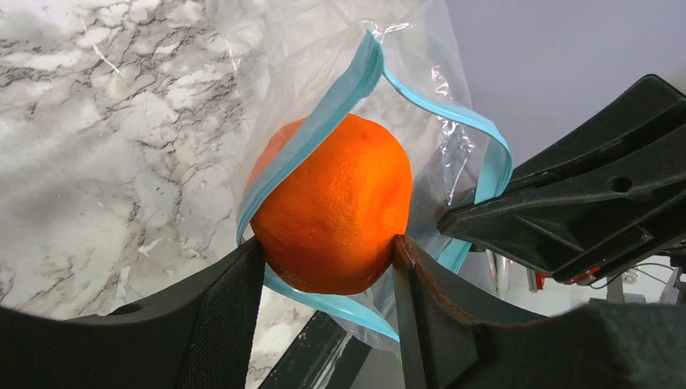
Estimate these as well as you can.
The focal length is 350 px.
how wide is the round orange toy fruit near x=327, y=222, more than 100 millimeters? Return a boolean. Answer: false
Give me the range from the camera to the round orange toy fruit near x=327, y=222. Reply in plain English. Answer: From where the picture was taken, the round orange toy fruit near x=327, y=222 is about 4.5 inches away.
